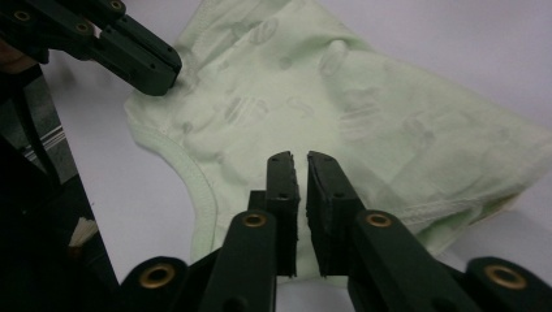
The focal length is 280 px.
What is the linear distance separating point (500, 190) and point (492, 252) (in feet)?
0.111

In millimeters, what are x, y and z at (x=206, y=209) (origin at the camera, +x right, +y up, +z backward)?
(-34, -27, -140)

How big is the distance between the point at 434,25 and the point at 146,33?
175 millimetres

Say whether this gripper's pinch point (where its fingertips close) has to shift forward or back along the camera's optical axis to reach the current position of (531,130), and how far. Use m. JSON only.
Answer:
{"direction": "back", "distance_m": 0.024}

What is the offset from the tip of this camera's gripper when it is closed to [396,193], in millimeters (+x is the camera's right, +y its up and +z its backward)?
(31, -6, 19)

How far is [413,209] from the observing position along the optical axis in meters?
0.088

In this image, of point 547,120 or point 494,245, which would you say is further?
point 547,120

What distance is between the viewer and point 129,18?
6.56 inches

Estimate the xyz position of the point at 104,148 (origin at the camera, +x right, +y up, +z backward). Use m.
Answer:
(-0.107, 0.004, -0.177)

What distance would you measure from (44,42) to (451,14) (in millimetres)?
229

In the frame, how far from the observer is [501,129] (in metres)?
0.093

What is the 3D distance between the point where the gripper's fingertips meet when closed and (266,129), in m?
0.052

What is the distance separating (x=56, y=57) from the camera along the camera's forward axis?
249mm

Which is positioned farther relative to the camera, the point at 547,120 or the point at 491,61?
the point at 491,61

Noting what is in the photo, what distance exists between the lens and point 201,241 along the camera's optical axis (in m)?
0.132

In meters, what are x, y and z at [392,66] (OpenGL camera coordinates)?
(0.055, 0.042, -0.132)

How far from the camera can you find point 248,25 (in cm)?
18.7

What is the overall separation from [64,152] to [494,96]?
146.9cm

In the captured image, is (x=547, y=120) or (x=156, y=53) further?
(x=156, y=53)

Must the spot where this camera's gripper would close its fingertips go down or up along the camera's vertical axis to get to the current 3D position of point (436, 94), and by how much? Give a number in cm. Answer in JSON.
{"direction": "up", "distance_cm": 3.1}

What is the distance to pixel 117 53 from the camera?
0.507ft

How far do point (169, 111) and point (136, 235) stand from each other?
0.079 m

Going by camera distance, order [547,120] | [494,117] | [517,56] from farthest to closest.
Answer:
[517,56], [547,120], [494,117]

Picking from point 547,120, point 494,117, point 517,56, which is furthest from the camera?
point 517,56

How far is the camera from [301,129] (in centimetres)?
15.1

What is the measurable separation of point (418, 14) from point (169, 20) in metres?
0.194

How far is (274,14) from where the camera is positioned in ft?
0.616
